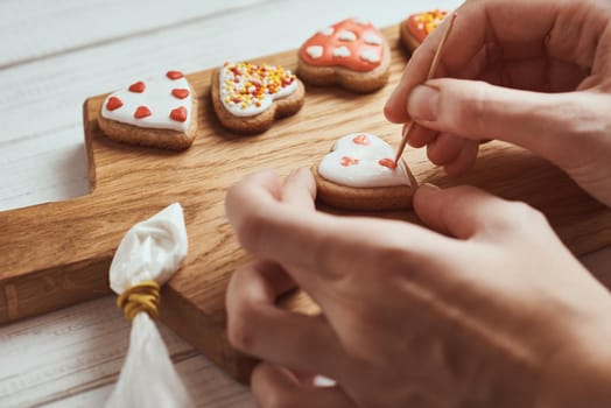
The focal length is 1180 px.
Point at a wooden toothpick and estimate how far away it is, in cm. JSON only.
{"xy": [428, 77], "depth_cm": 44.6}
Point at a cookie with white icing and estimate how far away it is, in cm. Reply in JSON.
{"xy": [364, 176], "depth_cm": 45.4}
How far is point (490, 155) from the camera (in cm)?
47.9
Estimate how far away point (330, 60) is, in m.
0.510
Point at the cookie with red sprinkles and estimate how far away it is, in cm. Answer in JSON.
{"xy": [152, 113], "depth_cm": 48.3}
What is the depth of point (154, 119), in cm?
48.1
